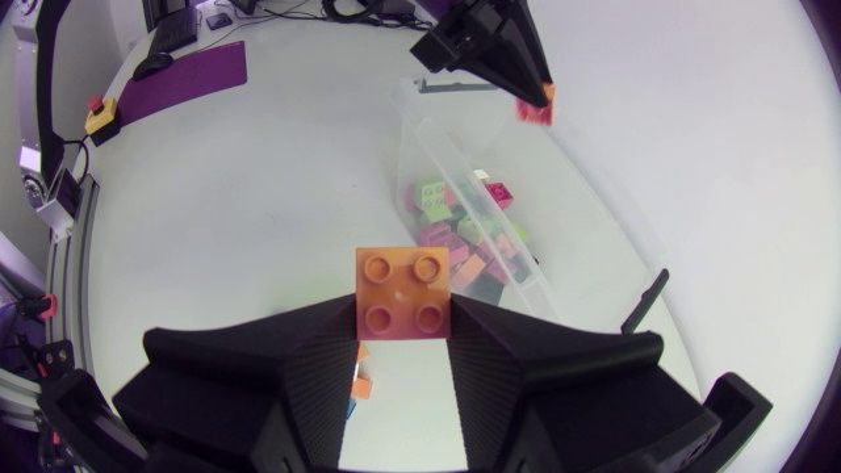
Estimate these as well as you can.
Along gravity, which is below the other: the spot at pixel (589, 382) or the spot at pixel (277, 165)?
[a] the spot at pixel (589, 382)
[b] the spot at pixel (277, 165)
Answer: b
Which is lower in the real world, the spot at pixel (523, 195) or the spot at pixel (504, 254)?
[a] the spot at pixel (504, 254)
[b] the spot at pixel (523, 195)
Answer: b
